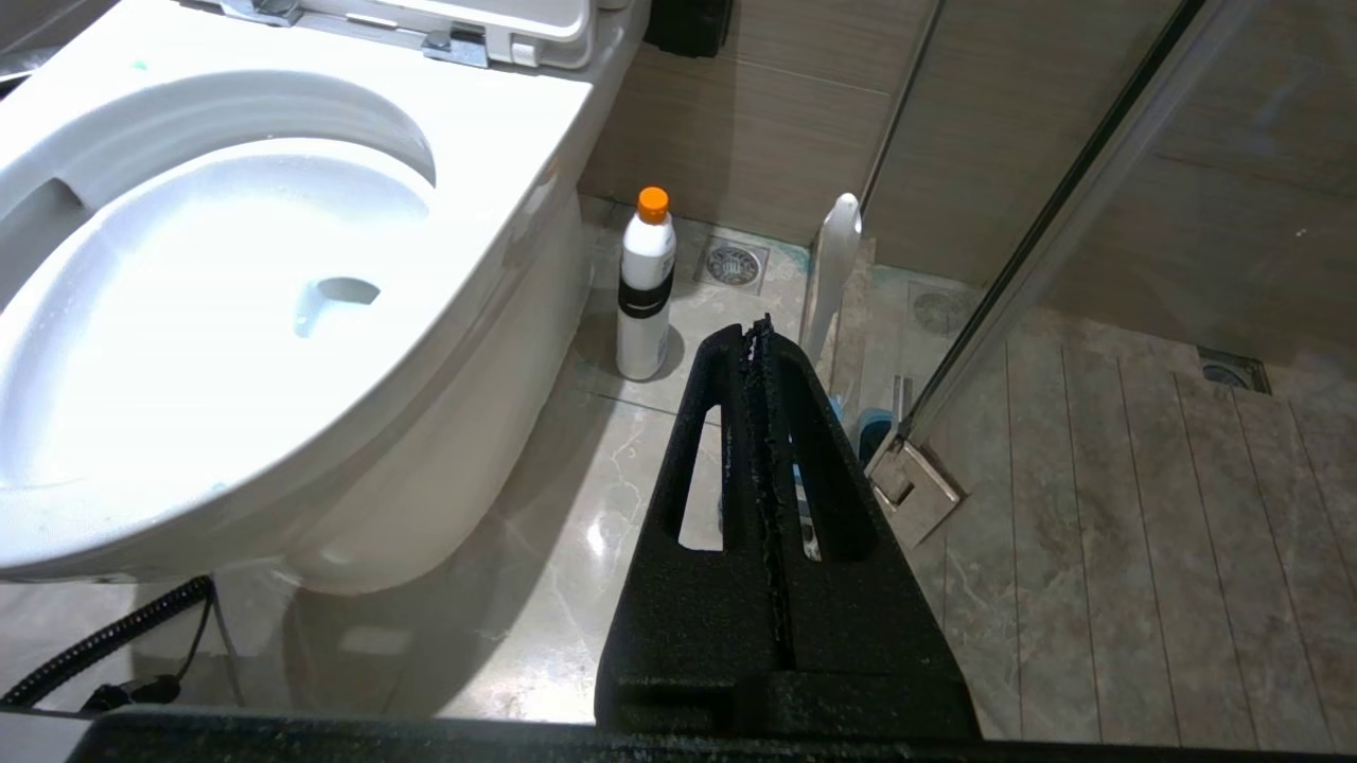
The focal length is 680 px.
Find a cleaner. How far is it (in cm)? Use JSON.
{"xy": [647, 284], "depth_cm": 76.9}
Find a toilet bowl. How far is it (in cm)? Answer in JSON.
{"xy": [200, 306], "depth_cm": 57.7}
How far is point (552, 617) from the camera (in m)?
0.72
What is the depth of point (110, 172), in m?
0.52
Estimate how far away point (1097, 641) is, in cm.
73.5
